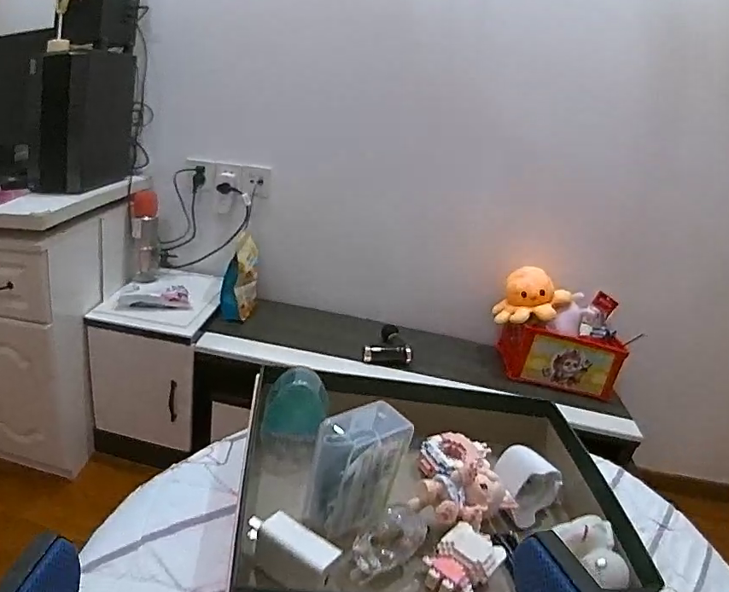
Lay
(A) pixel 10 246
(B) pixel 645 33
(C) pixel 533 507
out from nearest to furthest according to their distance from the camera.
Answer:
(C) pixel 533 507
(A) pixel 10 246
(B) pixel 645 33

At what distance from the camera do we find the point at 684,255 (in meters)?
1.431

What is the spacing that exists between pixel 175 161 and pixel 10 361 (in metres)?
0.726

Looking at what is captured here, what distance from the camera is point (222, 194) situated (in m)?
1.440

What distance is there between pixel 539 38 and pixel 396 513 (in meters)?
1.356

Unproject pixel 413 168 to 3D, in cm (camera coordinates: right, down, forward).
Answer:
(13.9, -35.1, 141.6)

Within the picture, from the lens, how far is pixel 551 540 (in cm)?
9.8

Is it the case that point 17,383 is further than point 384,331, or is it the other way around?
point 384,331

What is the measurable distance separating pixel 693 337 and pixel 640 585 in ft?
5.017

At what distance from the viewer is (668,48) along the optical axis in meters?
1.237

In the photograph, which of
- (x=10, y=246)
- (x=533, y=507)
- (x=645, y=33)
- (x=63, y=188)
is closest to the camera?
(x=533, y=507)

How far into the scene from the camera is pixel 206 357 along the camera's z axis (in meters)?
1.211

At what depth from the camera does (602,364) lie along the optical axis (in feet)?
4.353

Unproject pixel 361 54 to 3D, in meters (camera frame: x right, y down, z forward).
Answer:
(0.010, -0.655, 1.317)

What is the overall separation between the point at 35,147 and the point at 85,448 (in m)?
0.825

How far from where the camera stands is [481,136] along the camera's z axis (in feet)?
4.506

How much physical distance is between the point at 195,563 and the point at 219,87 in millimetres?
1345

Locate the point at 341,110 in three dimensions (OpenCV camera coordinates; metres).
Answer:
(-0.049, -0.506, 1.371)

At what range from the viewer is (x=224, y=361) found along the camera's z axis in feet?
3.955

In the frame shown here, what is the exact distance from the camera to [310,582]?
0.872 feet

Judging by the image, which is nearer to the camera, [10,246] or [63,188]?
[10,246]

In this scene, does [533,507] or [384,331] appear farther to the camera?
[384,331]

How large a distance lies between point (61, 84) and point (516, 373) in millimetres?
1355
